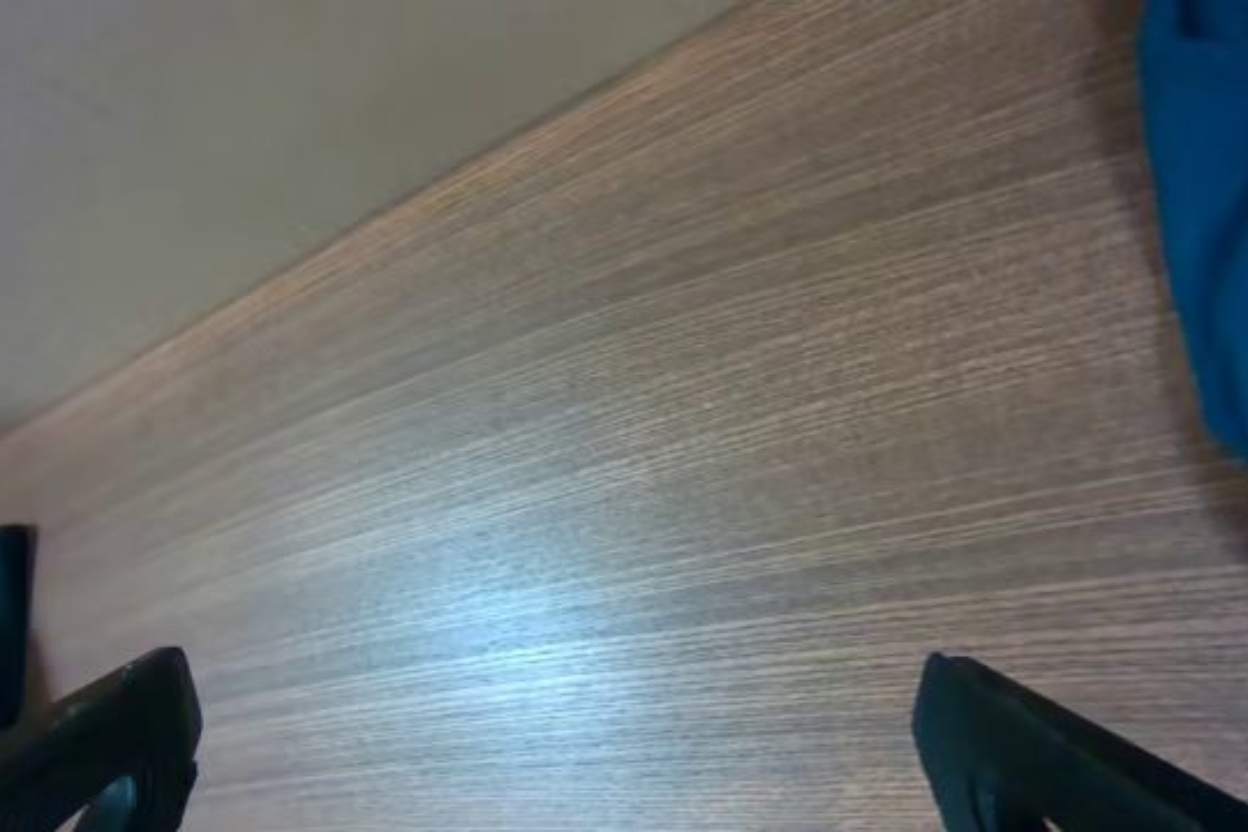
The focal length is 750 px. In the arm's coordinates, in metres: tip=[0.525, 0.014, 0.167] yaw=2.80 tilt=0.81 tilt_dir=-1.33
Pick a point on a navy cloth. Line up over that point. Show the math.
Navy cloth: at (1230, 49)
Going straight down, the gripper lands at: (843, 627)
Error right in the picture: about 0.114 m
Error up in the picture: about 0.152 m
Picture right, in the arm's axes = (cos(yaw), sin(yaw)) = (cos(2.80), sin(2.80)) = (-0.942, 0.335)
Picture up, in the arm's axes = (-sin(yaw), cos(yaw)) = (-0.335, -0.942)
Move = error right * picture right + error up * picture up = 0.114 * (-0.942, 0.335) + 0.152 * (-0.335, -0.942) = (-0.158, -0.105) m
Target = tip + move = (0.525, 0.014) + (-0.158, -0.105) = (0.367, -0.091) m
Distance to move = sqrt((-0.158)^2 + (-0.105)^2) = 0.190 m
Lined up to begin with (within 0.02 m)? 0.190 >= 0.02, so no
